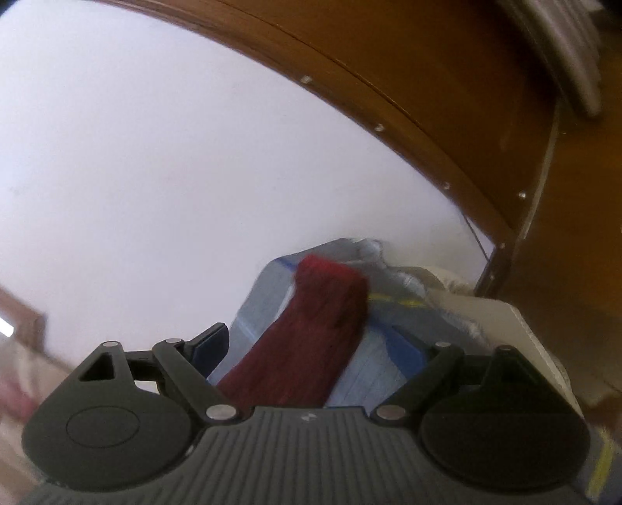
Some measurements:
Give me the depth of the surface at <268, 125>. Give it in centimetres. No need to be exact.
Around 34 centimetres.
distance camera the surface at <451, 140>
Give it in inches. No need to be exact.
15 inches or so.
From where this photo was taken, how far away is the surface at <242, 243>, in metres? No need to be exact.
0.37 metres from the camera.
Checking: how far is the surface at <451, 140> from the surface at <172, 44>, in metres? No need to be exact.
That's roughly 0.43 metres.
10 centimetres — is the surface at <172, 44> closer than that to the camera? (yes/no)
no
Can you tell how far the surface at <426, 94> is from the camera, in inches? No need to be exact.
Somewhere near 14 inches.
